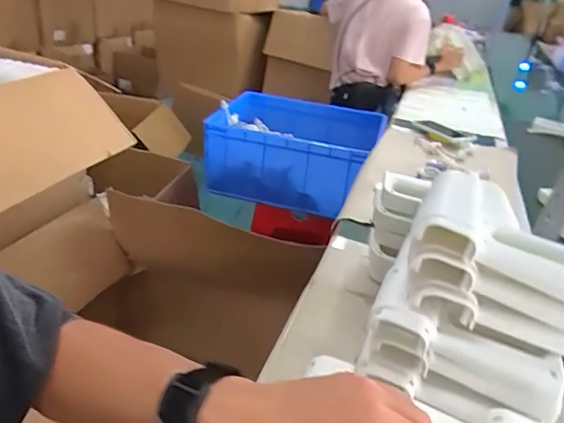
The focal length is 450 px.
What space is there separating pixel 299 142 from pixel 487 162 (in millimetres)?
498

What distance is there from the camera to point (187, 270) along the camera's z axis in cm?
120.8

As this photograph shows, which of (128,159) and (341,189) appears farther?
(128,159)

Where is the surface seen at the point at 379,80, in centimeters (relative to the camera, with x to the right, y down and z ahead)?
(40.7, -54.8, 186.8)

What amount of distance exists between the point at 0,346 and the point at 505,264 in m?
0.427

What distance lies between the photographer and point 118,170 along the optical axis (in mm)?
1743

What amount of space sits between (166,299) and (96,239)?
24.6cm

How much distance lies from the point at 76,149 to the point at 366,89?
1.189 m

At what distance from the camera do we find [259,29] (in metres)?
2.218

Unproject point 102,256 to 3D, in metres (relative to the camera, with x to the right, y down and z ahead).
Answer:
(-0.480, 0.122, 1.198)

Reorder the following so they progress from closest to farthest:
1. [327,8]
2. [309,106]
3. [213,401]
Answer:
[213,401], [309,106], [327,8]

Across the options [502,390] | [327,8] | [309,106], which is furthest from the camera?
[327,8]

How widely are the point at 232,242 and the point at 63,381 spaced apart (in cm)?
74.6

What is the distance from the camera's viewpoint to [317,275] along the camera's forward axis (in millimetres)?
684

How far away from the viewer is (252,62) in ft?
7.597

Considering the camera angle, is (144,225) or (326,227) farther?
(326,227)

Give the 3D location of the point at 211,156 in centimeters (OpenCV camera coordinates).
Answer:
(-22.0, -17.4, 140.5)

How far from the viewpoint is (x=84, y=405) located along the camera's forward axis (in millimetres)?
348

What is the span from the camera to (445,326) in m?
0.456

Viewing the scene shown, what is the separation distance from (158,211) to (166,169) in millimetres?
651

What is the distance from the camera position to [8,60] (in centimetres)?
104.4

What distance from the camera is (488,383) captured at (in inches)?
17.25

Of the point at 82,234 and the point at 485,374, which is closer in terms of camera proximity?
the point at 485,374
